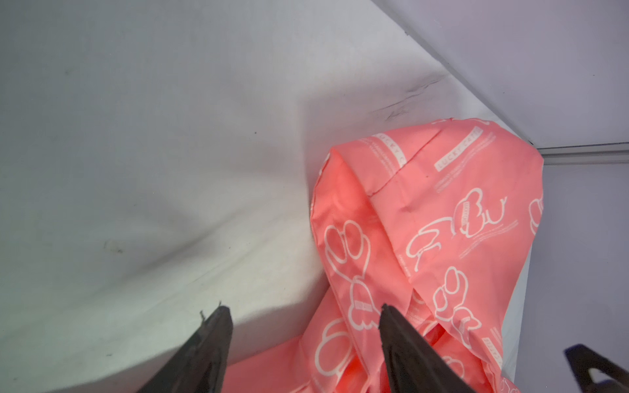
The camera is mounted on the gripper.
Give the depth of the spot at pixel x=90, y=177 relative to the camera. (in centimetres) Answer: 9.1 cm
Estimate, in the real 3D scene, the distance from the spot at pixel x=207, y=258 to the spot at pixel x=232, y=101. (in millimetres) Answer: 80 mm
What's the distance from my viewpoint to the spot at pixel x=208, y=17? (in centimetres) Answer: 11.1 cm
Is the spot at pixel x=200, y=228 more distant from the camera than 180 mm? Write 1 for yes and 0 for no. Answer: 0
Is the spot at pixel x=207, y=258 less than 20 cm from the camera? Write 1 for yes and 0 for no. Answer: 1
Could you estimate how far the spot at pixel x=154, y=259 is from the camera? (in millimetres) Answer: 104 mm
